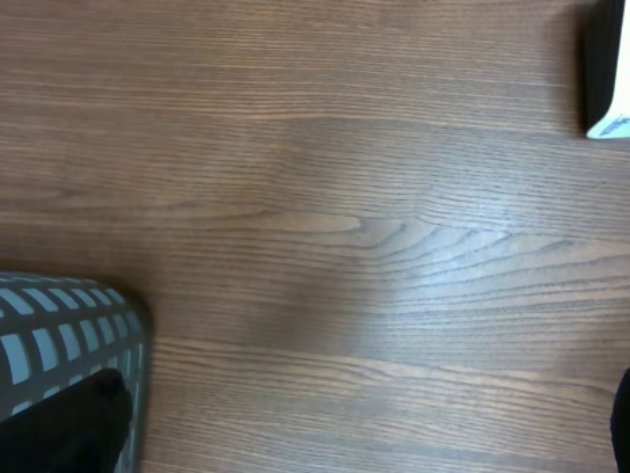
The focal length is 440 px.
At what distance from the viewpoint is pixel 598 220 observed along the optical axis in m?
0.366

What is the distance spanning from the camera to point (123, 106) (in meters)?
0.412

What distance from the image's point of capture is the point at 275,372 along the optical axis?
391mm

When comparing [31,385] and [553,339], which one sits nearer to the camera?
[31,385]

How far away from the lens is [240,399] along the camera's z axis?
394 millimetres

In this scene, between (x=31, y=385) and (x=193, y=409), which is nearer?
(x=31, y=385)

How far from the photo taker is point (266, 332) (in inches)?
15.47

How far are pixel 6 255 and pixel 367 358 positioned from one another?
0.343 m

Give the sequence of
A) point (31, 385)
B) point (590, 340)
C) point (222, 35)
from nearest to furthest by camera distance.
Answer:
1. point (31, 385)
2. point (590, 340)
3. point (222, 35)

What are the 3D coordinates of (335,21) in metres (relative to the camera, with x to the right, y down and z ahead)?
(0.019, -0.193, 0.395)

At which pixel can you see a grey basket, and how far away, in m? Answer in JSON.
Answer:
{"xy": [18, 334], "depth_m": 0.217}

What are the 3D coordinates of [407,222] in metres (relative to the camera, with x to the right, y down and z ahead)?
(0.081, -0.012, 0.383)

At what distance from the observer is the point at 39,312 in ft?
0.800

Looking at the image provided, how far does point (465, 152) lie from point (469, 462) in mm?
271

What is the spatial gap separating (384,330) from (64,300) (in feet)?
0.793

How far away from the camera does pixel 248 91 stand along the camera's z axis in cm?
40.1

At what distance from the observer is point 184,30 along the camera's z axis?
409 mm

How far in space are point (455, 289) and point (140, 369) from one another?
272 millimetres
